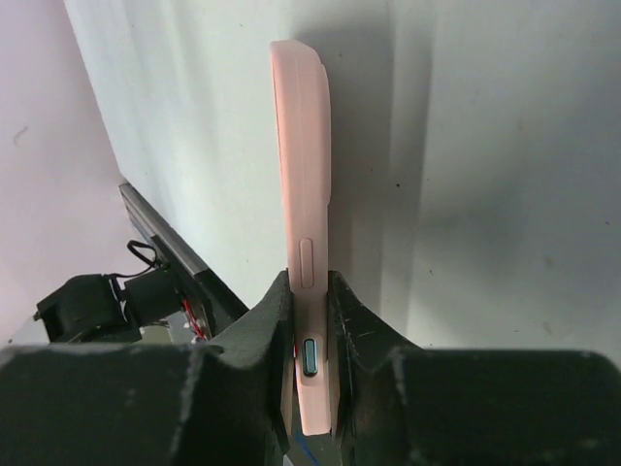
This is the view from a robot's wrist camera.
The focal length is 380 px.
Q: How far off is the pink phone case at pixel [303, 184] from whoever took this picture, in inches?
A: 4.1
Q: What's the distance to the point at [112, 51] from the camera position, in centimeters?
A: 40.0
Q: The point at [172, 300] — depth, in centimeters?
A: 47.8
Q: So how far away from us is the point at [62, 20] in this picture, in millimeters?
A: 563
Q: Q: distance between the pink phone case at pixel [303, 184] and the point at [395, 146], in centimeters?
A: 4.0
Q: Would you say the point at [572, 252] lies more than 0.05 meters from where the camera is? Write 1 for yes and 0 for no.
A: 1
